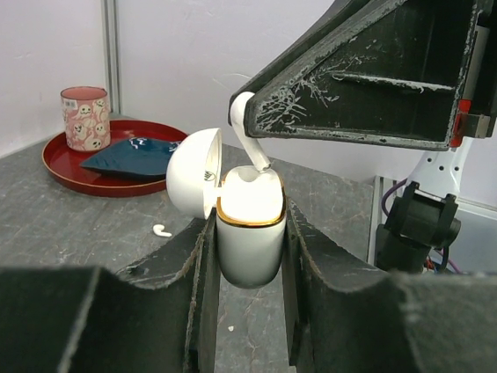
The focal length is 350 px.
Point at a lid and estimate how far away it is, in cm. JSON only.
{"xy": [194, 165], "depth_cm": 12.1}
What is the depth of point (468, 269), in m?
0.57
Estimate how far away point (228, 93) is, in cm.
84.9
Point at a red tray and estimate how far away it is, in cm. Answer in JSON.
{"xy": [62, 161], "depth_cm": 67.7}
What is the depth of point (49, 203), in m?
0.57
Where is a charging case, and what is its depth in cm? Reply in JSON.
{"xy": [247, 199], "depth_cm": 11.3}
